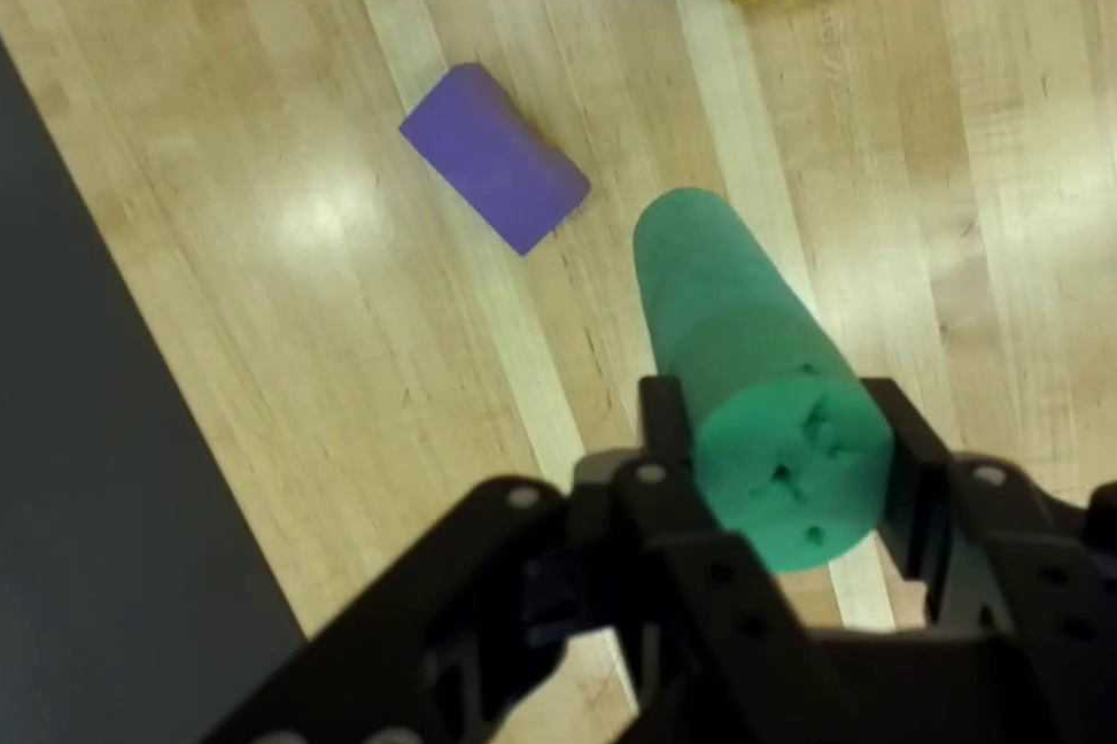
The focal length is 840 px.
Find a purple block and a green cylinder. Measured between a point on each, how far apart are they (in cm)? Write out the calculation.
Purple block: pixel (510, 173), depth ≈ 35.5 cm
Green cylinder: pixel (790, 432), depth ≈ 14.1 cm
Gap across the image ≈ 11.5 cm
Depth gap = 35.5 - 14.1 = 21.4 cm
Distance = √(gap across the image² + depth gap²) = √(11.5² + 21.4²) = 24.3 cm
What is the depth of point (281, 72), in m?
0.390
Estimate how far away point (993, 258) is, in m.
0.387
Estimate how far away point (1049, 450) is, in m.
0.418
